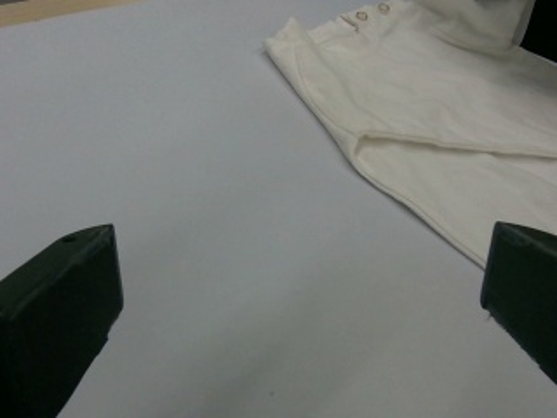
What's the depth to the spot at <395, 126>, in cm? Depth: 27.3 cm.
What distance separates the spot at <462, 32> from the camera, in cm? 39.2 cm from the camera.
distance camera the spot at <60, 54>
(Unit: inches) Its depth is about 11.6 in.
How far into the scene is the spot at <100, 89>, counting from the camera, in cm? Close to 27.0 cm.
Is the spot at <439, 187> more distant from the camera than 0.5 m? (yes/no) No
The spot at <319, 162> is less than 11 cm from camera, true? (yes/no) No
